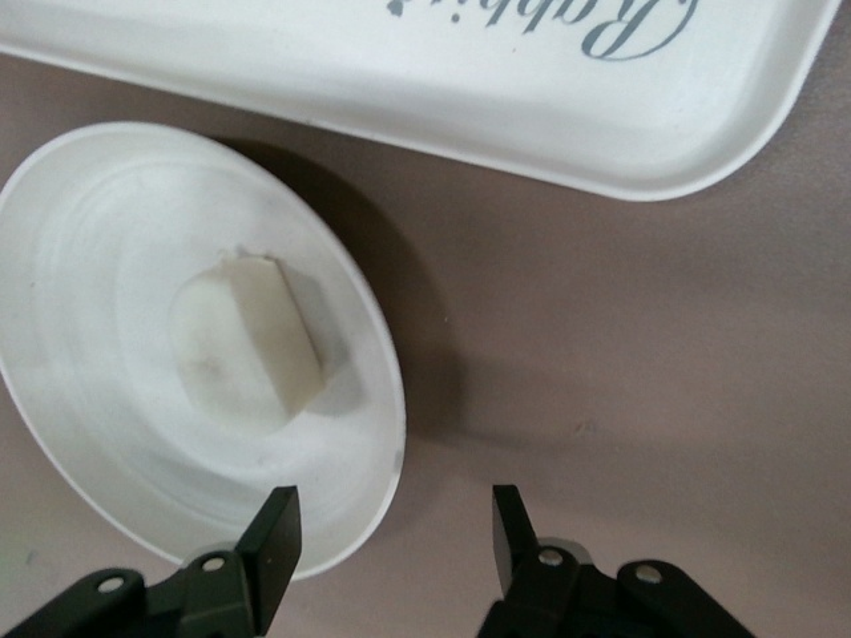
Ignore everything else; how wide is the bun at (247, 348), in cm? 4.8cm
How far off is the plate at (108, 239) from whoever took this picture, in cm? 21.9cm
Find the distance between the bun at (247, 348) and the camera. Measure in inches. 7.2in
